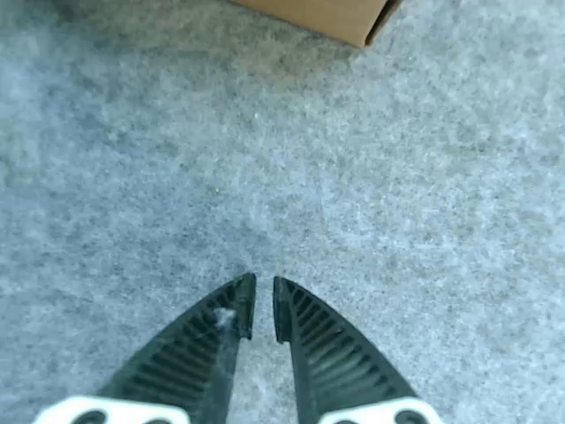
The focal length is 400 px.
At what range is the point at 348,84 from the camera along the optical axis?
0.14 metres

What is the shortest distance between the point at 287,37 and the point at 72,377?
0.13 metres

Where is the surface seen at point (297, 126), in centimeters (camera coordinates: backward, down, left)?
(-13.9, -3.0, -0.1)

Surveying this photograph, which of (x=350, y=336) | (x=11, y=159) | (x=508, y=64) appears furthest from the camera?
(x=508, y=64)

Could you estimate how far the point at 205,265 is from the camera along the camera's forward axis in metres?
0.13

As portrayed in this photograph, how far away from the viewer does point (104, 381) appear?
124mm

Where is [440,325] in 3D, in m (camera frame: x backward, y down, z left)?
(-0.139, 0.039, -0.051)

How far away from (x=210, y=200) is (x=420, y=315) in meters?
0.08

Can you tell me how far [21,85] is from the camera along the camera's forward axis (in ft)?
0.43

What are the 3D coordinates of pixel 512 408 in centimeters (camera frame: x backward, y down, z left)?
(-13.8, 6.8, -7.6)

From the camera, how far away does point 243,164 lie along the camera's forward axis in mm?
136

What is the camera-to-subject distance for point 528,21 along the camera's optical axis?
153 millimetres

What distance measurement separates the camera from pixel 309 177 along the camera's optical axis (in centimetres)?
13.8

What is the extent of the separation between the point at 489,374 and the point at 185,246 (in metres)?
0.11

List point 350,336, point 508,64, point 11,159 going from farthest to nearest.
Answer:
point 508,64 > point 11,159 > point 350,336

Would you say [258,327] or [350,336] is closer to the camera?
[350,336]

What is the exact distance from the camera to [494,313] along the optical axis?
0.463 ft

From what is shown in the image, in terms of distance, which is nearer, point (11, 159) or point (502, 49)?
point (11, 159)

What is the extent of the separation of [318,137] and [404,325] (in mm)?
72

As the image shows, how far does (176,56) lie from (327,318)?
101mm

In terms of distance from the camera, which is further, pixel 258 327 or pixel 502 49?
pixel 502 49

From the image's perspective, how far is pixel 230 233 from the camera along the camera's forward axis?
0.436 feet

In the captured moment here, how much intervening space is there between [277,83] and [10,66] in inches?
3.50
